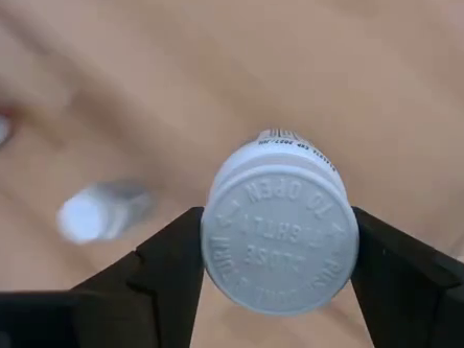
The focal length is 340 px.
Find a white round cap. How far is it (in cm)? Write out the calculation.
Pixel: (84, 215)
Edge pixels: (66, 203), (103, 234)
Size in pixels = √((103 - 66)² + (234 - 203)²) = 48 px
Actual size ≈ 4.0 cm
Depth = focal length · actual size / size in pixels = 340 · 4.0 / 48 = 28.3 cm
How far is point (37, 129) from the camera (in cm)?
36.5
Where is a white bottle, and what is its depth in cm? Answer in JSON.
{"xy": [112, 205], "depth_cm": 28.4}
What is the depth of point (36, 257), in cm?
37.1
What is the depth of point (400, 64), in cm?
18.8
